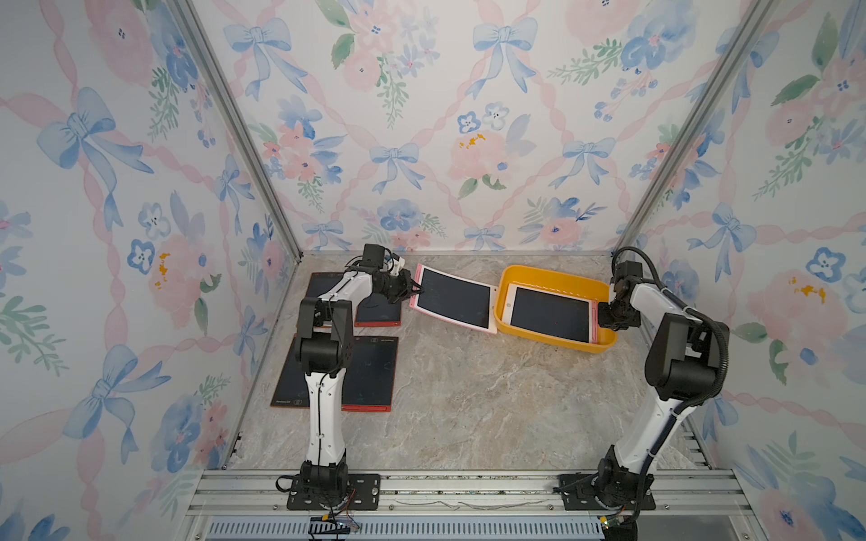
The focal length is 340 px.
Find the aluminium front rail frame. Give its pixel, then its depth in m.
(414, 506), 0.742 m
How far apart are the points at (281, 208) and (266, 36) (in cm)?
47.6
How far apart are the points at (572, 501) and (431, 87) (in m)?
1.027
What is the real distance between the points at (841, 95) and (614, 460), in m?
0.758
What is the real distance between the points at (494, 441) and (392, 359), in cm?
34.8
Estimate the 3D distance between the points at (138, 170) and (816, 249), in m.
1.218
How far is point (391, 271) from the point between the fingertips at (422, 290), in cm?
13.1
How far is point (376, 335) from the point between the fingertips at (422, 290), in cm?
19.4
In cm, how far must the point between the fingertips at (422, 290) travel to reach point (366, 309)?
19.5
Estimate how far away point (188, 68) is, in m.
0.737
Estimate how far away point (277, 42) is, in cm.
76.6
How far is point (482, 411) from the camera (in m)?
0.874
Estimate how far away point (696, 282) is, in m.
0.897
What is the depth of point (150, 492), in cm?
64.1
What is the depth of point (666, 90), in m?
0.844
